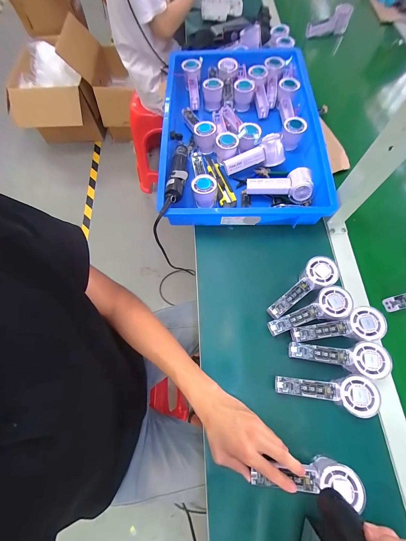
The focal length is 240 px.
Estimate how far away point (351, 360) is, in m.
0.390
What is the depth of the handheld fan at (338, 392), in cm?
39.0
